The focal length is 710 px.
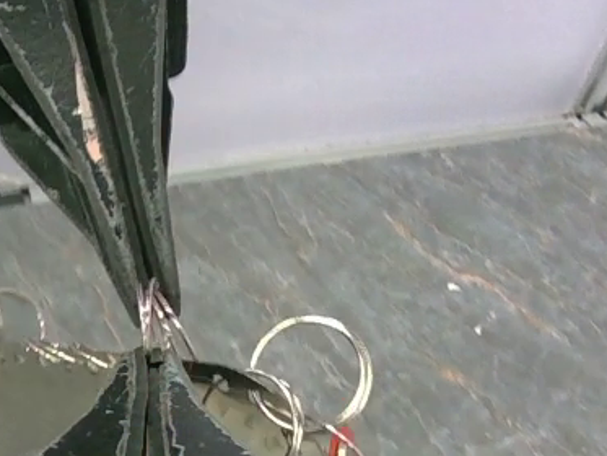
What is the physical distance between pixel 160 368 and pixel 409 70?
0.72 m

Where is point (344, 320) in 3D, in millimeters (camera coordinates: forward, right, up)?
(580, 30, -74)

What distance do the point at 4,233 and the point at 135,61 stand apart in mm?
488

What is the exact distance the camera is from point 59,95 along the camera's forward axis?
149 millimetres

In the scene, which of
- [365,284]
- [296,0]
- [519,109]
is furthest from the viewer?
[519,109]

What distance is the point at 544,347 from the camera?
1.946ft

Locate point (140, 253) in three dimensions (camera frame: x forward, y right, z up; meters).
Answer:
(0.163, -0.039, -0.006)

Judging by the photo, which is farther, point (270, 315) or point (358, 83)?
point (358, 83)

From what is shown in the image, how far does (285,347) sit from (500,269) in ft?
0.71

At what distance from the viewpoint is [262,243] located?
2.065 ft

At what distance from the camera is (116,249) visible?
0.16 meters

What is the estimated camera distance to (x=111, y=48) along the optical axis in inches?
5.97

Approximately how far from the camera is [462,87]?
849 mm

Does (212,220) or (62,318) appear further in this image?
(212,220)

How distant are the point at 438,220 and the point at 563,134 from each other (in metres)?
0.23

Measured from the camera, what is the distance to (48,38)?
146mm

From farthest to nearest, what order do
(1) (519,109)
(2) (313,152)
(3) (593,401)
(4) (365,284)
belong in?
1. (1) (519,109)
2. (2) (313,152)
3. (4) (365,284)
4. (3) (593,401)

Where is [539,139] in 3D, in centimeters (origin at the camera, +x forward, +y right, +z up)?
(82.1, 24.2, 9.1)

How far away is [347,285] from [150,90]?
1.519ft

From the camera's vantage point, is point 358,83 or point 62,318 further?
point 358,83

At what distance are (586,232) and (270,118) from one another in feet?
1.05

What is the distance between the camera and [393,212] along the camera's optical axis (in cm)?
69.1

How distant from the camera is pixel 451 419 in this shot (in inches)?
20.72
